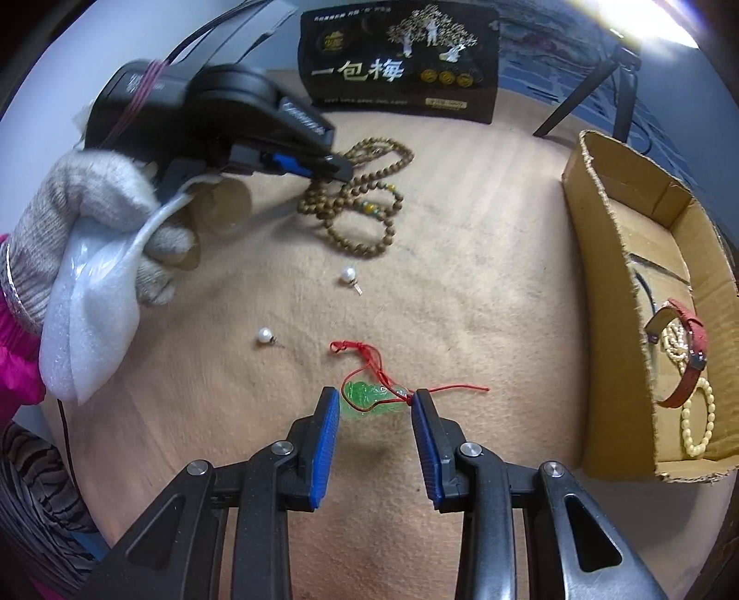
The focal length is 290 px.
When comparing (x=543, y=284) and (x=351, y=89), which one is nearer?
(x=543, y=284)

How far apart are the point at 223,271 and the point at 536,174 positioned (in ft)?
0.934

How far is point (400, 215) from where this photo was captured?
0.195 meters

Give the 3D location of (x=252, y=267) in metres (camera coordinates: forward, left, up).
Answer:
(0.191, 0.087, 0.039)

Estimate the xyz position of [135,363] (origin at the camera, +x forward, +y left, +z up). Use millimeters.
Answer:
(170, 193, -35)

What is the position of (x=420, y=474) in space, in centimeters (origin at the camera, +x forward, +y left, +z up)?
(12.6, -2.4, -7.7)

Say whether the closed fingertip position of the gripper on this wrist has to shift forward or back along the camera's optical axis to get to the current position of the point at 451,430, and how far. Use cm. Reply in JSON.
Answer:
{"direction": "back", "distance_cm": 4.1}

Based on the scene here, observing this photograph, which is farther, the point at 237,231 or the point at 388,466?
the point at 237,231

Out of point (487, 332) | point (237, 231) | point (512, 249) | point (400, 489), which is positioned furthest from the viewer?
point (237, 231)

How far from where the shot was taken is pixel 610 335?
109 mm

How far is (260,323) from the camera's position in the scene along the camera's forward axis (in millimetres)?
170

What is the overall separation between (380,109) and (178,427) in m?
0.380

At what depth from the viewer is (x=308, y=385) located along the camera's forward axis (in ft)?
0.496

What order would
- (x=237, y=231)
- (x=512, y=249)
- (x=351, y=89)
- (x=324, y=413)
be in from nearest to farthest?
(x=324, y=413)
(x=512, y=249)
(x=237, y=231)
(x=351, y=89)

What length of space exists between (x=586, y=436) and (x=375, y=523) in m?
0.125

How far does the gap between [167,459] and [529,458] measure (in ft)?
0.729

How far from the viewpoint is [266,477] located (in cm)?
6.3

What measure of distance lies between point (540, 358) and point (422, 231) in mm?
113

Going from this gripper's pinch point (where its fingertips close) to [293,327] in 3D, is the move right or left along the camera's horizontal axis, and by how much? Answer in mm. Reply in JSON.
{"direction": "left", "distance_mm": 48}

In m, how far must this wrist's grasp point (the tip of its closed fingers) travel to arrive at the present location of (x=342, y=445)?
0.033

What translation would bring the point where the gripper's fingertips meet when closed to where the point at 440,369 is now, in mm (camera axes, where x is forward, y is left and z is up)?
(17, -35, 11)

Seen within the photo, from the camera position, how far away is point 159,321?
0.601 ft

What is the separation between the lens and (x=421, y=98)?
0.805 feet

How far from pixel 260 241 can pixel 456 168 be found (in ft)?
0.574

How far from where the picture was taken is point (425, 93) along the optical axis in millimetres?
239

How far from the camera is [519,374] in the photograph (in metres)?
0.140
